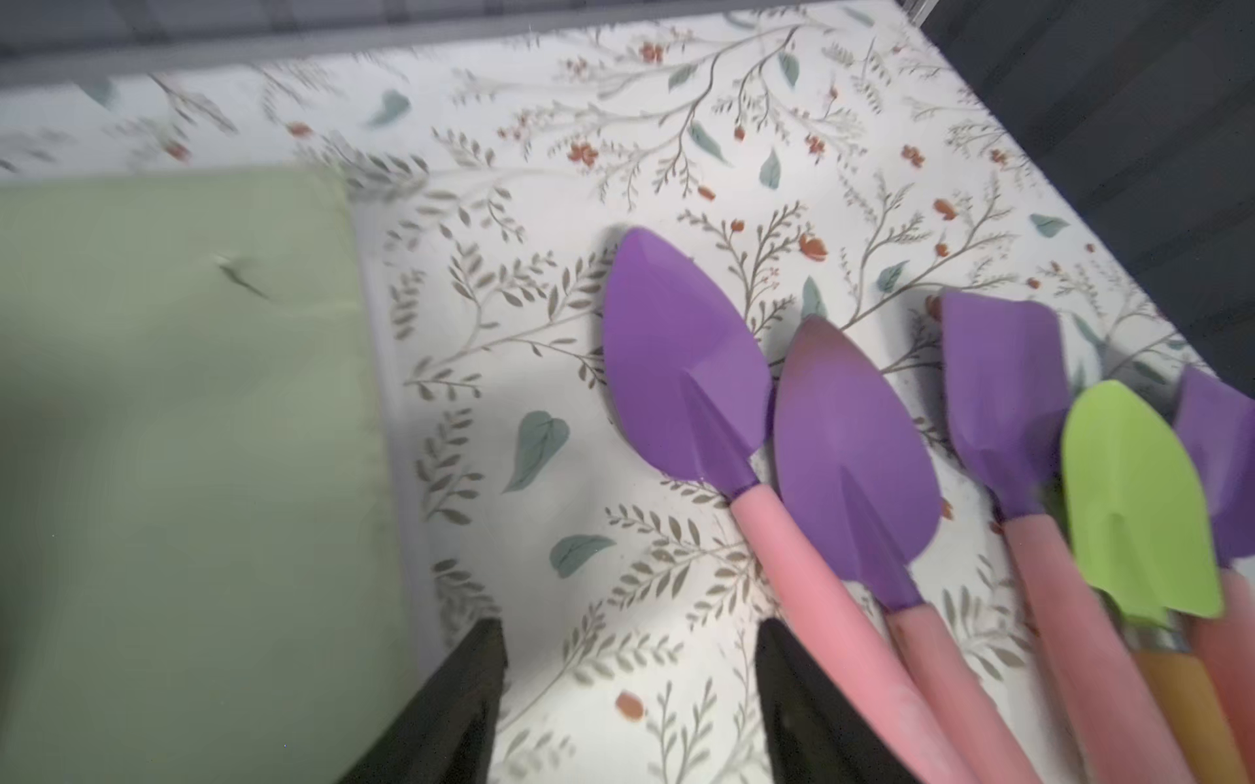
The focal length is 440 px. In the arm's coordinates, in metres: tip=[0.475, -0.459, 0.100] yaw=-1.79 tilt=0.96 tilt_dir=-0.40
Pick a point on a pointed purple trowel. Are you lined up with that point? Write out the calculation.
Pointed purple trowel: at (860, 494)
Where the gripper would land if it went straight down: (585, 636)
Gap right in the image: about 0.108 m
Gap up in the image: about 0.046 m
Image right, in the arm's axes = (cos(yaw), sin(yaw)) = (cos(-1.79), sin(-1.79)) = (-0.217, -0.976)
Image up, in the arm's axes = (-sin(yaw), cos(yaw)) = (0.976, -0.217)
Move = gap right * image right + gap up * image up = 0.108 * (-0.217, -0.976) + 0.046 * (0.976, -0.217) = (0.021, -0.115) m
Goal = tip + move = (0.475, -0.459) + (0.021, -0.115) = (0.496, -0.574) m
Distance to move = sqrt(0.021^2 + (-0.115)^2) = 0.117 m
Lined up (within 0.02 m)? 0.117 >= 0.02, so no
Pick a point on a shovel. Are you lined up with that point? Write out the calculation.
Shovel: at (1008, 396)
Where the gripper would land if it went straight down: (585, 636)
Gap right in the image: about 0.191 m
Gap up in the image: about 0.090 m
Image right, in the arm's axes = (cos(yaw), sin(yaw)) = (cos(-1.79), sin(-1.79)) = (-0.217, -0.976)
Image up, in the arm's axes = (-sin(yaw), cos(yaw)) = (0.976, -0.217)
Move = gap right * image right + gap up * image up = 0.191 * (-0.217, -0.976) + 0.090 * (0.976, -0.217) = (0.046, -0.206) m
Goal = tip + move = (0.475, -0.459) + (0.046, -0.206) = (0.521, -0.665) m
Distance to move = sqrt(0.046^2 + (-0.206)^2) = 0.211 m
Lined up (within 0.02 m)? 0.211 >= 0.02, so no
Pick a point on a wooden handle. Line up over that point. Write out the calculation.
Wooden handle: at (1131, 749)
Where the gripper would land if it went straight down: (585, 636)
Gap right in the image: about 0.180 m
Gap up in the image: about -0.034 m
Image right, in the arm's axes = (cos(yaw), sin(yaw)) = (cos(-1.79), sin(-1.79)) = (-0.217, -0.976)
Image up, in the arm's axes = (-sin(yaw), cos(yaw)) = (0.976, -0.217)
Move = gap right * image right + gap up * image up = 0.180 * (-0.217, -0.976) + (-0.034) * (0.976, -0.217) = (-0.072, -0.168) m
Goal = tip + move = (0.475, -0.459) + (-0.072, -0.168) = (0.403, -0.627) m
Distance to move = sqrt((-0.072)^2 + (-0.168)^2) = 0.183 m
Lined up already (within 0.02 m)? 0.183 >= 0.02, so no
